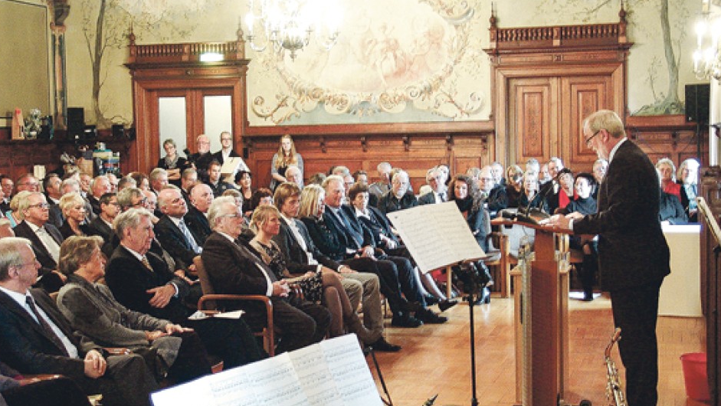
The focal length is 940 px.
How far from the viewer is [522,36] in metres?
12.5

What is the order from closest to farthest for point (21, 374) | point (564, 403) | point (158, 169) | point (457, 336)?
point (21, 374)
point (564, 403)
point (457, 336)
point (158, 169)

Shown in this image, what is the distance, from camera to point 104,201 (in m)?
7.08

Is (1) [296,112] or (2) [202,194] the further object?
(1) [296,112]

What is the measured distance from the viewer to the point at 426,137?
42.4ft

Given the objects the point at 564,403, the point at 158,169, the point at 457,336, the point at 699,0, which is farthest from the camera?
the point at 699,0

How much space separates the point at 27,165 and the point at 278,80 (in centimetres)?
367

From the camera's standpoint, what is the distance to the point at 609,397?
309 centimetres

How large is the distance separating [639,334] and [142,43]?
10.8 m

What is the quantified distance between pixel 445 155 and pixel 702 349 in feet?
21.9

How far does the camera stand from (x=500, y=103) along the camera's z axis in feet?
41.6

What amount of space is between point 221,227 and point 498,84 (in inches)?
298

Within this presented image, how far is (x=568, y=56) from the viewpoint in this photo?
12414 mm

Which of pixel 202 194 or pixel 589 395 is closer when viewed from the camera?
pixel 589 395

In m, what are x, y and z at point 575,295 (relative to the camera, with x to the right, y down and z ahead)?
(2.05, 0.88, 8.99)

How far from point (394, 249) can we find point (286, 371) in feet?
19.7

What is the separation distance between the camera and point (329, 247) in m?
7.46

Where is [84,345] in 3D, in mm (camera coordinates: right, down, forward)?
(-1328, 688, 4548)

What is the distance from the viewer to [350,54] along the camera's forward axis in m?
13.0

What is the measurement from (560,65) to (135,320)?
8.76 metres

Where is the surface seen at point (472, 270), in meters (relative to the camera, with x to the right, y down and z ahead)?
(0.58, 0.35, 4.89)

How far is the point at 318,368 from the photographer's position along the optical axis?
2603mm
